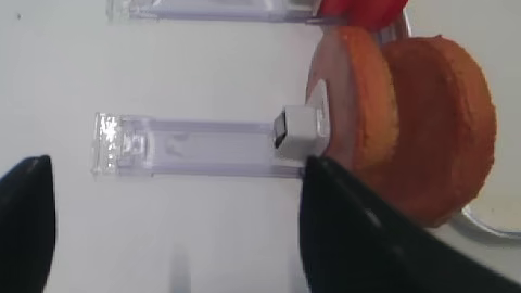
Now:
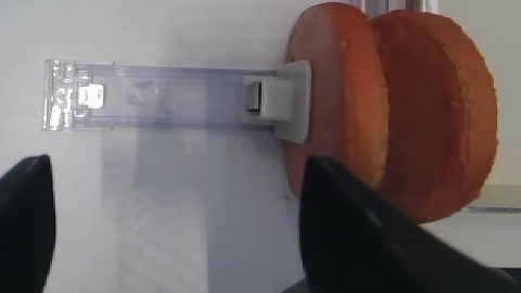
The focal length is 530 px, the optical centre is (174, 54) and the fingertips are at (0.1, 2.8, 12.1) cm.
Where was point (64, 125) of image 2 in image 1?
[109, 170]
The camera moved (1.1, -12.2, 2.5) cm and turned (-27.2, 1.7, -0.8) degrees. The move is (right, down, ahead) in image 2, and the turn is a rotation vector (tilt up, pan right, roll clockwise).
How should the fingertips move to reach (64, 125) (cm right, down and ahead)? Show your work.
Match in image 1: (109, 170)
Lens distortion: small
Corrected for the turn = (109, 170) rotated by (27.2, -1.7, 0.8) degrees = (92, -88)
Parallax in y = -88 − 125 = -213 px
Pixels from centre = -88 − 54 = -142 px
Depth = (focal length × move down − pixels from centre × move ahead) / parallax = (530 × (-12.2) − (-142) × 2.5) / (-213) = (-6466 − (-355)) / (-213) = -6111 / (-213) = 28.7 cm
Right of the camera = (x − centre x) × depth / focal length = (64 − 174) × 28.7 / 530 = -6.0 cm
Down from the camera = (y − centre y) × depth / focal length = (125 − 54) × 28.7 / 530 = 3.8 cm
From the fingertips = (right, down, depth) − fingertips = (-6.0, 3.8, 28.7) − (0.1, 2.8, 12.1) = (-6.1, 1.0, 16.6) cm
Between the fingers? no
